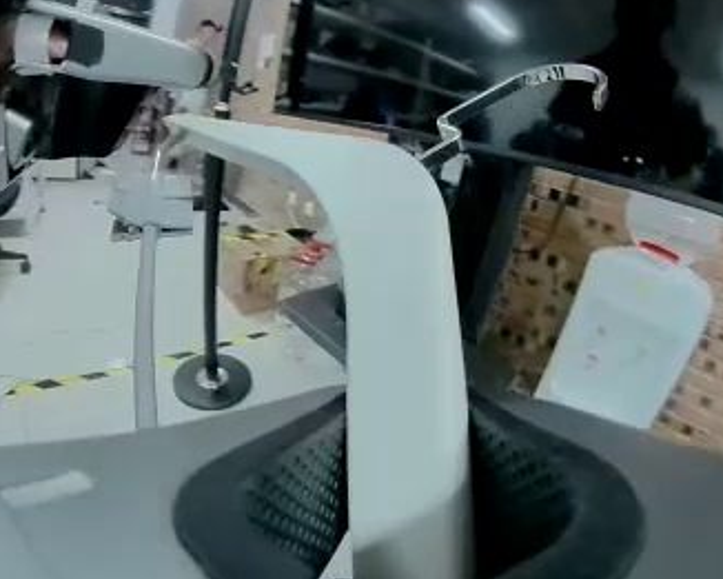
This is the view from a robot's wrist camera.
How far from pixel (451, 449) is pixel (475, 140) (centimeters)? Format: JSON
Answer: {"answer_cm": 42.9}
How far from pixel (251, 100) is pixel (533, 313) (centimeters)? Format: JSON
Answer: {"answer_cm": 286.4}
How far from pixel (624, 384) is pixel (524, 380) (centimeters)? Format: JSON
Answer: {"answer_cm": 57.4}
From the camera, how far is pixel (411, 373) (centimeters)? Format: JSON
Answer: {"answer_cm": 9.5}
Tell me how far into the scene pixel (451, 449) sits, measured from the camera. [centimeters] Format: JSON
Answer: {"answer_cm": 9.0}
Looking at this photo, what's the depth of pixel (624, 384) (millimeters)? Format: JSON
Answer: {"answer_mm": 614}
